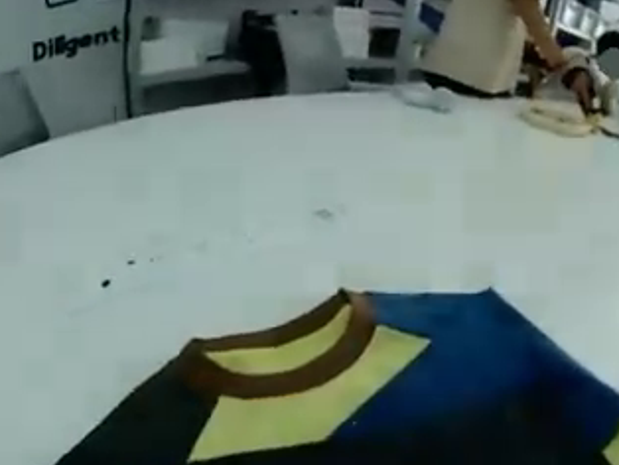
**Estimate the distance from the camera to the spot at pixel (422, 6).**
~280.3 cm

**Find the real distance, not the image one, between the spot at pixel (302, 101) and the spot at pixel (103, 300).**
~71.3 cm

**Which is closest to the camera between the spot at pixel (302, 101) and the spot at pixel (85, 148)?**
the spot at pixel (85, 148)

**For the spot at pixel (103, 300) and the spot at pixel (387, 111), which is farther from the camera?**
the spot at pixel (387, 111)

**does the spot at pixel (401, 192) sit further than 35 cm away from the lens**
yes

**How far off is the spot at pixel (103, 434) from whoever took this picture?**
~20.2 cm

